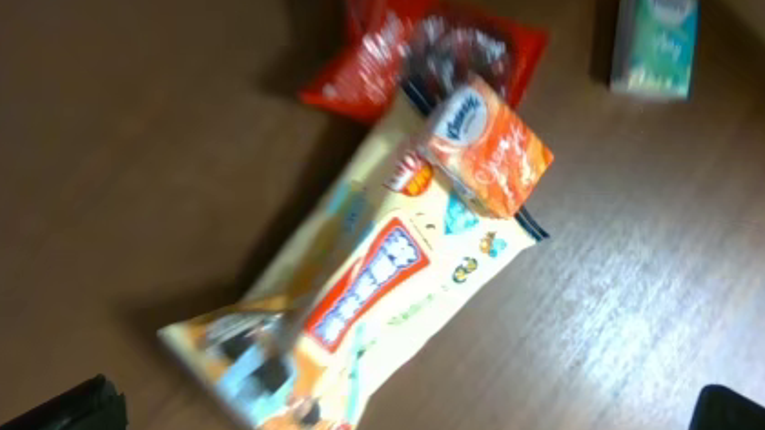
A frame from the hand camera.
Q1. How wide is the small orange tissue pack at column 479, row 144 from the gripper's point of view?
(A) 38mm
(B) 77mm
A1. B

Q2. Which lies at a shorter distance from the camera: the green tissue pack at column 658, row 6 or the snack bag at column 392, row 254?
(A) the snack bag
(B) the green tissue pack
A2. A

